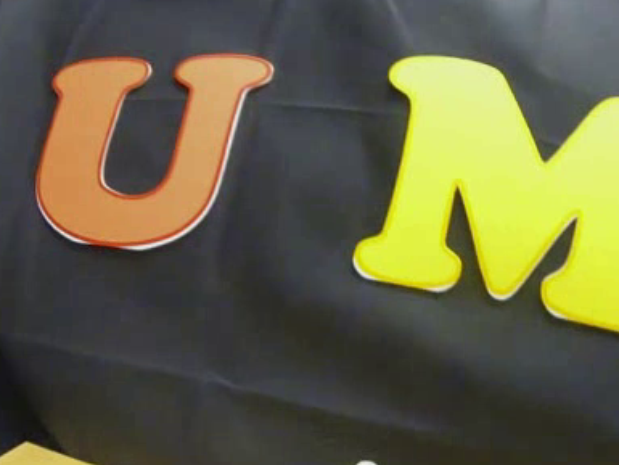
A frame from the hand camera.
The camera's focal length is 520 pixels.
How far from the camera would you say the surface at (341,246) is? Round it.
0.52 m.
How long would a straight line from the surface at (40,404) to the surface at (0,316) be? Round it.
0.15 m.
Say the depth of the surface at (0,316). Round it.
0.61 m.
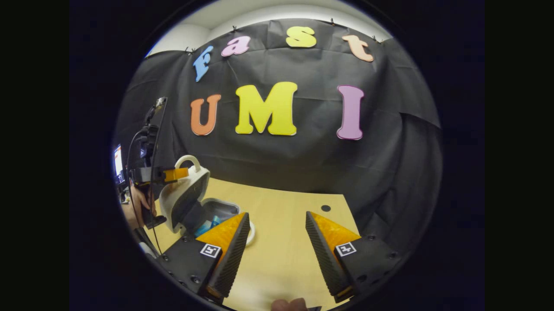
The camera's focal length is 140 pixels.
How far from the camera would you say the wooden table @ (281,242) is? Round it.
0.49 m.
How long would a straight line from the wooden table @ (281,242) to the surface at (226,155) be? Round it.
0.72 m.
Say the depth of the surface at (229,138). Round it.
0.89 m.
